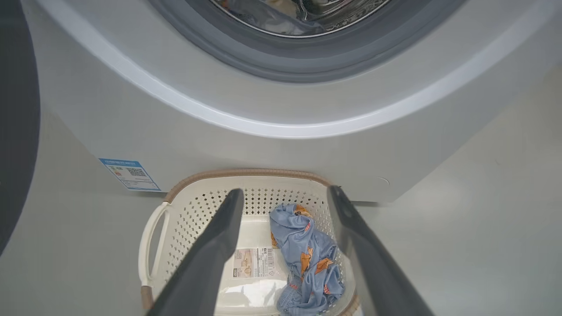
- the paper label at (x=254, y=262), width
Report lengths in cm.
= 5
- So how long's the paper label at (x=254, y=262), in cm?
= 7
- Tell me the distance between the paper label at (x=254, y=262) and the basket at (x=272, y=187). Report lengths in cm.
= 15
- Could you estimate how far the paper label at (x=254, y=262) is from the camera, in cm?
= 40
